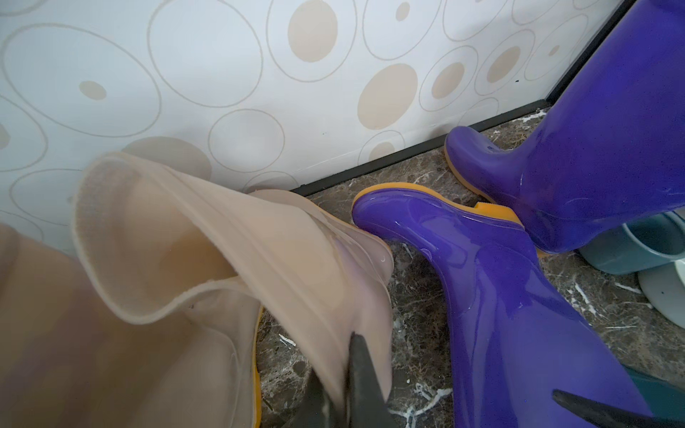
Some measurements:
Depth reading at the spot at (614,67)?
Maybe 8 inches.
Estimate the distance that separates the spot at (67,132) and the spot at (121,40).
Straight line: 5 inches.
distance camera the spot at (149,71)
Roughly 9 inches.
Tell me if the spot at (271,179) is farther away than the spot at (67,132). True or false?
true
i need the depth for the spot at (452,134)
17 inches.
